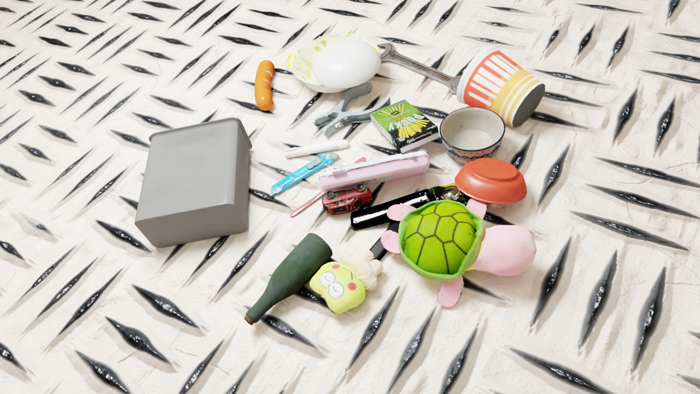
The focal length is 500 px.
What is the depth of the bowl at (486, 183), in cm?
85.1
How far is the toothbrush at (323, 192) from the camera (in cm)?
94.6
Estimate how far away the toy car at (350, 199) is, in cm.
89.9
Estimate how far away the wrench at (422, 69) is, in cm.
113.0
